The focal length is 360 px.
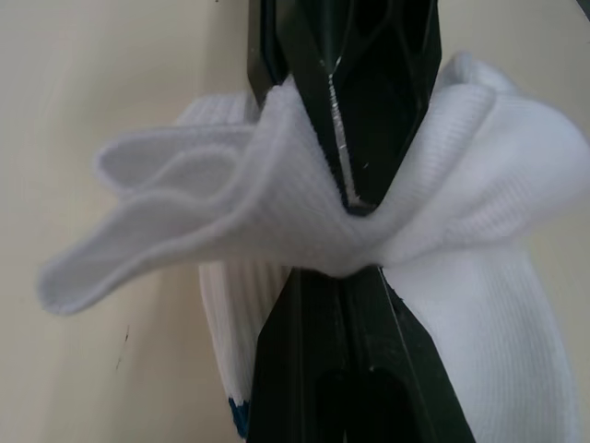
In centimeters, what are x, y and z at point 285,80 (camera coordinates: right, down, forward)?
(-0.1, -2.4, 6.2)

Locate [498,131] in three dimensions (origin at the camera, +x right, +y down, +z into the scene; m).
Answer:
(0.038, -0.016, 0.067)

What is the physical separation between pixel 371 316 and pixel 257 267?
33 mm

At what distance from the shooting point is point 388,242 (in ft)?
0.213

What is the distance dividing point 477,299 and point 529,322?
0.013 m

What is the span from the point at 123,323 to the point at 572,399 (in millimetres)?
113

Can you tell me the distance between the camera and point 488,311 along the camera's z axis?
0.092m

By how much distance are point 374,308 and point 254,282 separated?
3.2cm

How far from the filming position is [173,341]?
0.316 feet

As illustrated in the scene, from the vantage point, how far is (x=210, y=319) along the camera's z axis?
0.296 ft

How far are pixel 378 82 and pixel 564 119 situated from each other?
0.047 m

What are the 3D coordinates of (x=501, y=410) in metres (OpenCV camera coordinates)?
(0.047, 0.043, 0.081)

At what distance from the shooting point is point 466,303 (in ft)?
0.305

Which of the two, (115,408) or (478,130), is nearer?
(478,130)

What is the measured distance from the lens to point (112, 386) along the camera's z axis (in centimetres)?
9.4

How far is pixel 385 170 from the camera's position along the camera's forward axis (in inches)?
2.16

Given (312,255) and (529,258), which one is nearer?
(312,255)

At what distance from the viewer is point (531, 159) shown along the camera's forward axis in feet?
0.223

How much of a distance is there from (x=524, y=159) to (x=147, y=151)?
2.69 inches

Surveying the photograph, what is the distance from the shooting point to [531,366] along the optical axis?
84 millimetres

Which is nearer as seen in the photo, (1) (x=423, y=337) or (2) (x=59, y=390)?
(1) (x=423, y=337)
